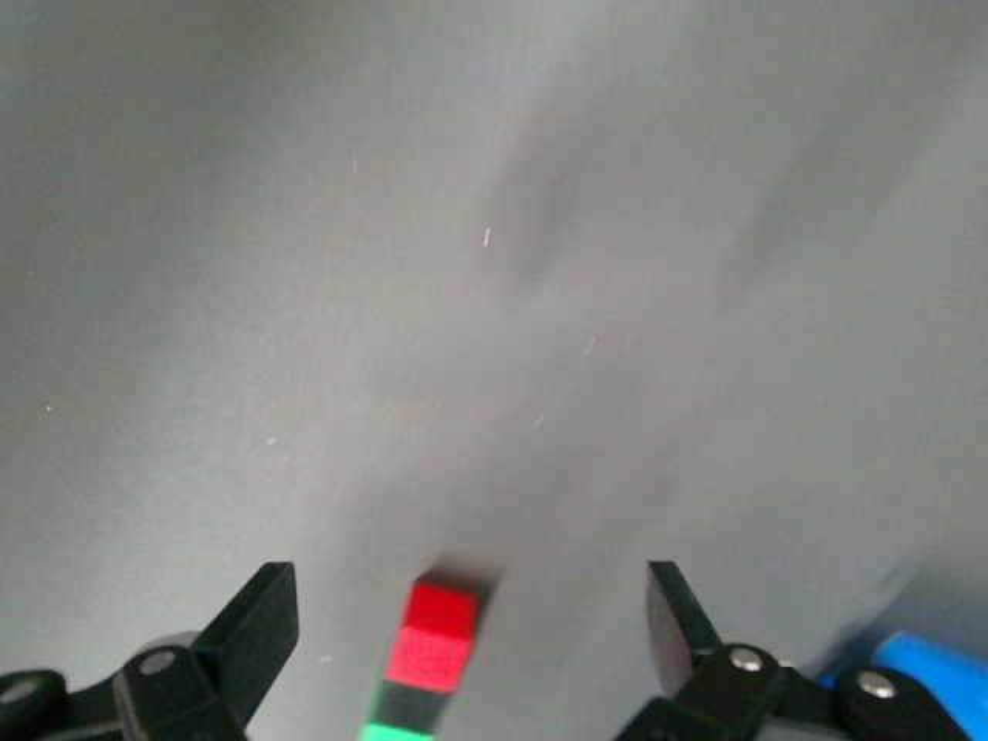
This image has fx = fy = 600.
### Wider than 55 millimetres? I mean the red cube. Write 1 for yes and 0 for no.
0

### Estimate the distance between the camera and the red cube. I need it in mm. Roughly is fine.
291 millimetres

